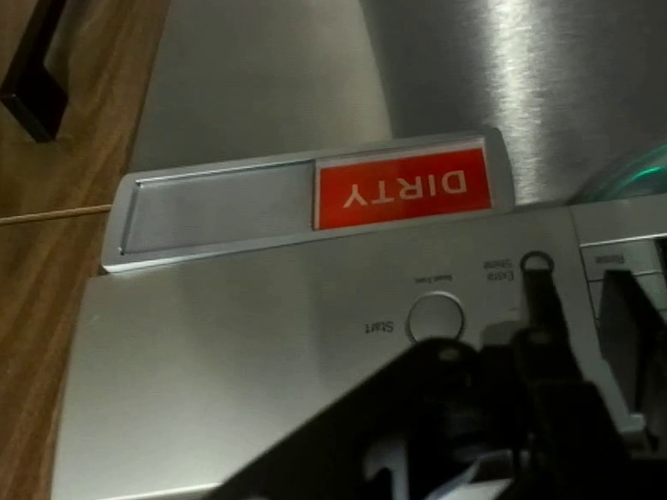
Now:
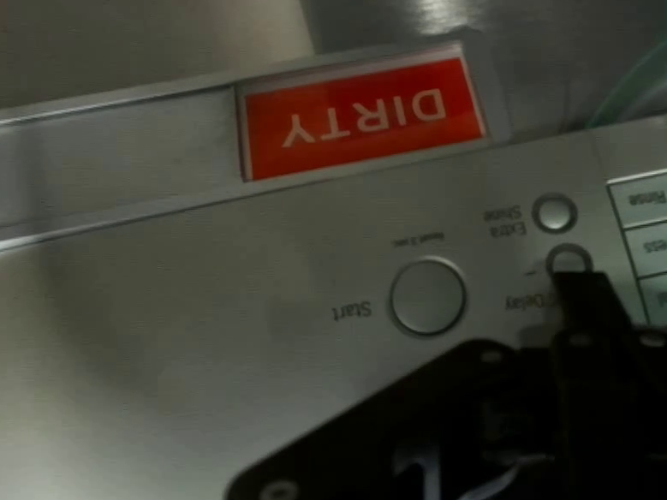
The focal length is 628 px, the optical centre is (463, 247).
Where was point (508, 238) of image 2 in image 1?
[499, 282]
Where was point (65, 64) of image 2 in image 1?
[196, 141]
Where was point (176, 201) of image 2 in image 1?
[263, 241]
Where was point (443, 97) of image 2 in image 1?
[466, 176]
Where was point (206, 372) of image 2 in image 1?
[271, 362]
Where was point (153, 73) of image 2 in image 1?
[257, 149]
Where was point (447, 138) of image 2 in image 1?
[465, 206]
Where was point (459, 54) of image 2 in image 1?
[481, 145]
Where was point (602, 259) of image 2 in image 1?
[569, 302]
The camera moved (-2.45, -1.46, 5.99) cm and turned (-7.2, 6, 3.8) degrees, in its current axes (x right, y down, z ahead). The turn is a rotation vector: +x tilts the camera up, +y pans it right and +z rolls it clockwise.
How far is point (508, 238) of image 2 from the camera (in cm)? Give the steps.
In image 1: (499, 282)
Lens distortion: small
Corrected for the turn = (499, 282) rotated by (7.2, -6, -3.8) degrees = (433, 203)
Disparity in x = 433 - 508 = -75 px
Pixels from centre = 433 - 463 = -30 px
Depth = (focal length * move right - pixels from centre * move ahead) / disparity = (628 * (-2.45) - (-30) * 5.99) / (-75) = (-1538.6 - (-179.7)) / (-75) = -1358.9 / (-75) = 18.1 cm
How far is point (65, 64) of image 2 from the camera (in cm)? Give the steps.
In image 1: (196, 141)
Lens distortion: small
Corrected for the turn = (196, 141) rotated by (7.2, -6, -3.8) degrees = (95, 71)
Disparity in x = 95 - 65 = 30 px
Pixels from centre = 95 - 463 = -368 px
Depth = (focal length * move right - pixels from centre * move ahead) / disparity = (628 * (-2.45) - (-368) * 5.99) / 30 = (-1538.6 - (-2204.32)) / 30 = 665.72 / 30 = 22.2 cm
